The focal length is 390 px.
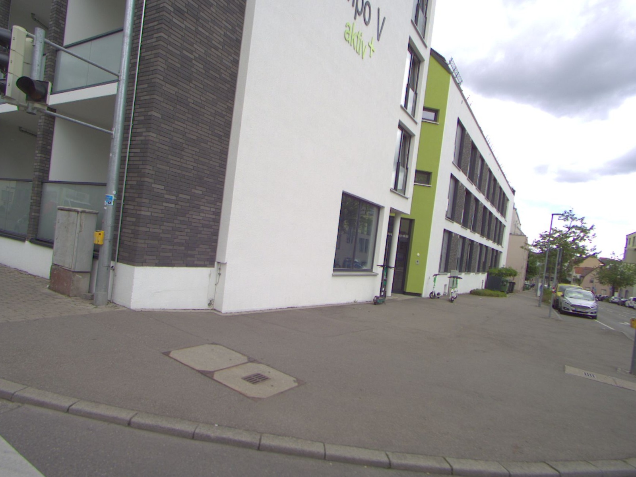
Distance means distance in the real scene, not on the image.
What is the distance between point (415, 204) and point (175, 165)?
1446 cm

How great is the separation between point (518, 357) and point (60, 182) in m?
9.42

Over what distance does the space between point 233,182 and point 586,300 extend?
82.9 feet

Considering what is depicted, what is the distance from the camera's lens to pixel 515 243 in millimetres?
49899

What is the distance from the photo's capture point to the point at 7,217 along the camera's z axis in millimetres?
8621

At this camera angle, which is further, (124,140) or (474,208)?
(474,208)

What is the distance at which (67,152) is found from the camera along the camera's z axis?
8196 mm

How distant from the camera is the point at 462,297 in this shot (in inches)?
892

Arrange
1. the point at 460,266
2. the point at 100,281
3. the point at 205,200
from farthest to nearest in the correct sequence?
the point at 460,266 → the point at 205,200 → the point at 100,281

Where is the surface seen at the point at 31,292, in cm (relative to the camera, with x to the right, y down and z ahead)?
(-459, 84, 606)

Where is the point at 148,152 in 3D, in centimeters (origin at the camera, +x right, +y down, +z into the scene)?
(-261, -127, 593)

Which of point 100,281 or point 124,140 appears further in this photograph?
point 124,140

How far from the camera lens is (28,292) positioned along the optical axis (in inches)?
237

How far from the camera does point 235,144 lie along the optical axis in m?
7.38

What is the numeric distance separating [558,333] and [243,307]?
413 inches

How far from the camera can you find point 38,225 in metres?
7.81

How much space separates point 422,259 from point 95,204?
50.2ft

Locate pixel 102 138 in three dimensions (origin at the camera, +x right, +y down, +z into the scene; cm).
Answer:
(-494, -221, 882)

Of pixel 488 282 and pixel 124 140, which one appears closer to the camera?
pixel 124 140

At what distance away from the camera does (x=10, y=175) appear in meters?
10.4

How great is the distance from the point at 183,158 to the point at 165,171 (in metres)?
0.44

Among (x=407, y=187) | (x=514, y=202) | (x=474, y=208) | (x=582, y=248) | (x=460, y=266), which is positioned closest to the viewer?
(x=407, y=187)

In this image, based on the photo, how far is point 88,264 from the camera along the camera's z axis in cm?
625
